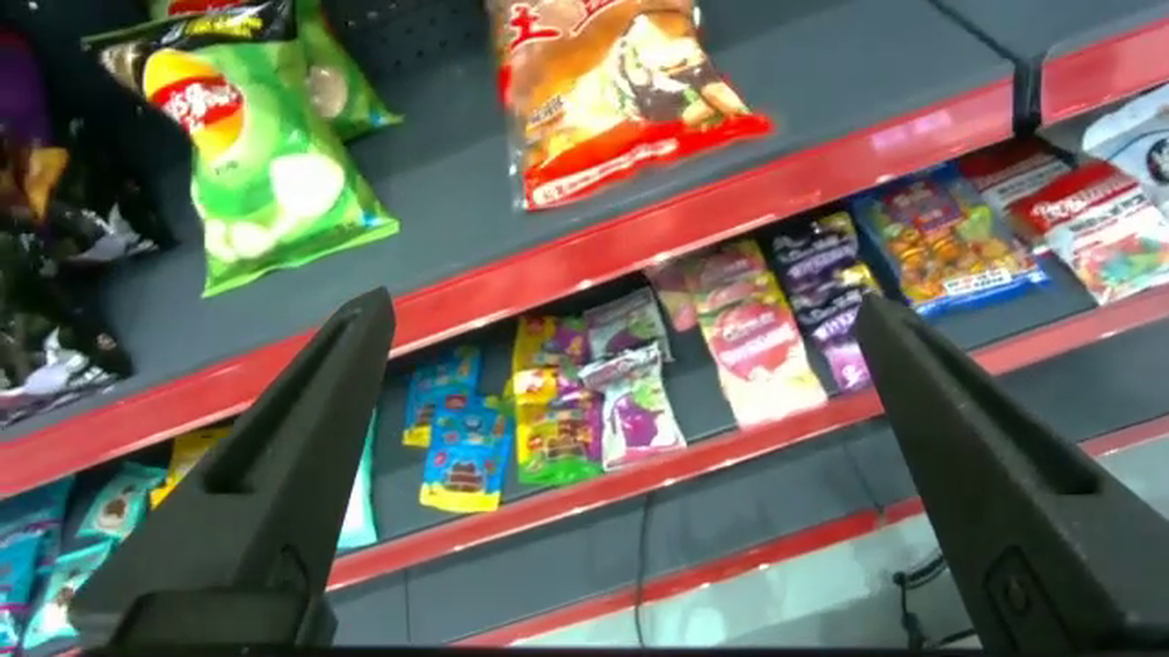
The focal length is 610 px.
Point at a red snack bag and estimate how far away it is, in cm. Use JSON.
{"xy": [623, 101], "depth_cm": 40.6}
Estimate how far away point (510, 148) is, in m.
0.444
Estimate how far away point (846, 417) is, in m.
0.749
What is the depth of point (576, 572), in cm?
108.3
